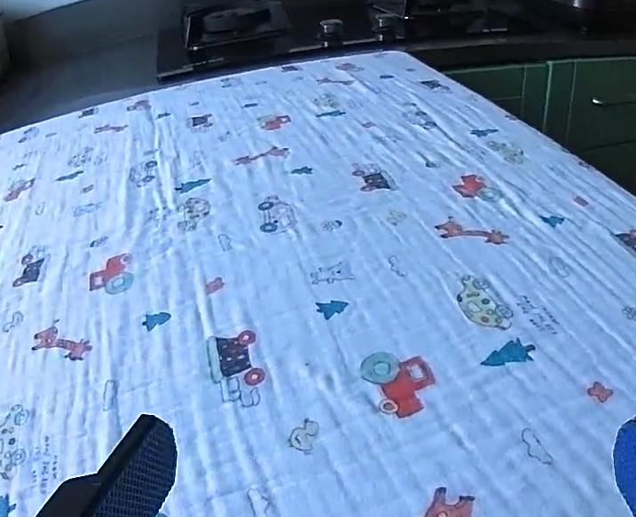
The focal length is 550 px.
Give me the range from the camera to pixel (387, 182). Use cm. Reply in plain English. Looks like 44.2 centimetres.
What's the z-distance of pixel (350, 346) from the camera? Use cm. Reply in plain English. 29.5 centimetres from the camera.
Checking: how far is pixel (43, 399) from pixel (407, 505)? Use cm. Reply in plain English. Just about 20.9 centimetres.
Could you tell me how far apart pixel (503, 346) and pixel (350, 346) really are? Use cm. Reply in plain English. Estimated: 8.3 centimetres.
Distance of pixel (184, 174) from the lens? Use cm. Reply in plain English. It's roughly 49.0 centimetres from the lens.
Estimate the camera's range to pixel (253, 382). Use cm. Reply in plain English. Somewhere near 28.0 centimetres.
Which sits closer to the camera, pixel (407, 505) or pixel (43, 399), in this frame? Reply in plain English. Pixel (407, 505) is nearer.
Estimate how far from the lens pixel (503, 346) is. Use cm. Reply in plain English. Roughly 28.2 centimetres from the viewpoint.
